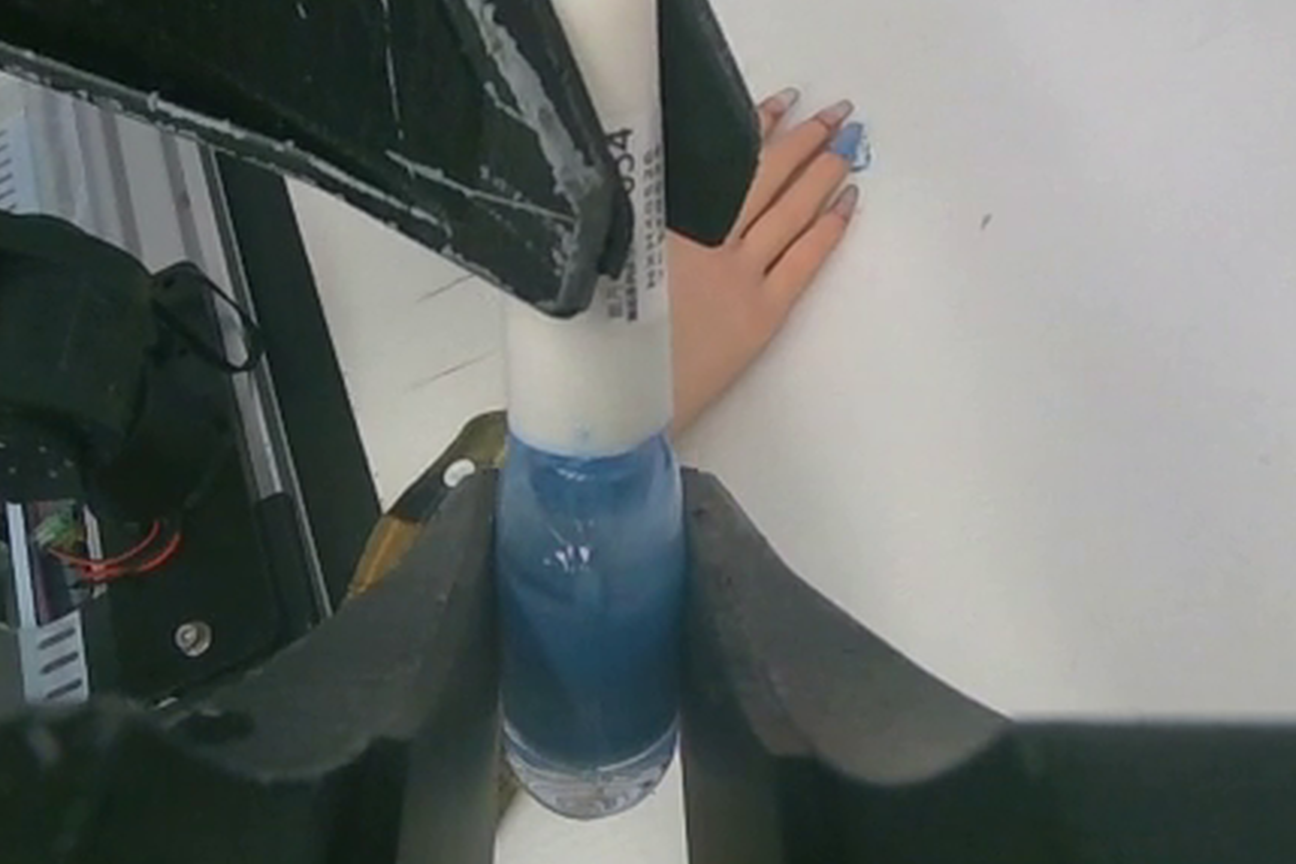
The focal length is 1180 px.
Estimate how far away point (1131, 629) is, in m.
0.391
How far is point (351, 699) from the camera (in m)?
0.081
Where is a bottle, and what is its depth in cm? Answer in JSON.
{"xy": [590, 551], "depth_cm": 11.5}
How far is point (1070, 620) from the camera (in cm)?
39.7
